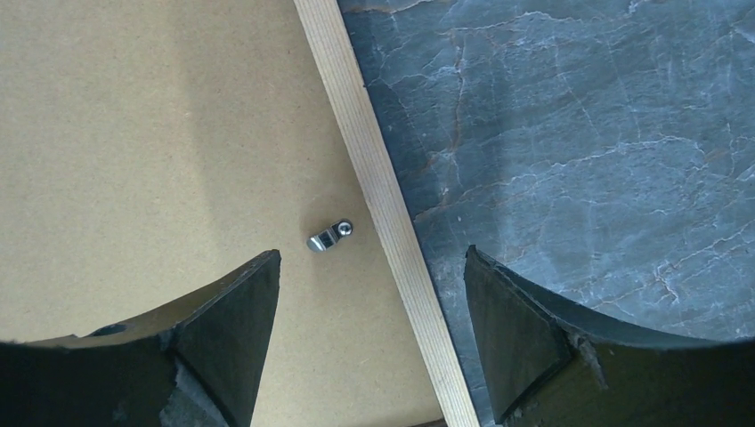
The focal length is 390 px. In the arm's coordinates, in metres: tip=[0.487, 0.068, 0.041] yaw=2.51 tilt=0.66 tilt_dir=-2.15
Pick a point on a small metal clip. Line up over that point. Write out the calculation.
Small metal clip: at (323, 240)
Where the gripper would land: (374, 237)
Gap right in the picture ~ -0.022 m
Gap up in the picture ~ 0.000 m
Picture right, in the arm's axes = (cos(yaw), sin(yaw)) = (cos(2.51), sin(2.51)) = (-0.807, 0.590)
Picture up, in the arm's axes = (-sin(yaw), cos(yaw)) = (-0.590, -0.807)
Move = gap right * picture right + gap up * picture up = -0.022 * (-0.807, 0.590) + 0.000 * (-0.590, -0.807) = (0.018, -0.013) m
New position = tip + move = (0.487, 0.068) + (0.018, -0.013) = (0.505, 0.055) m
Length of the move = sqrt(0.018**2 + (-0.013)**2) = 0.022 m
Lined up before the move (within 0.02 m)? 0.022 >= 0.02, so no
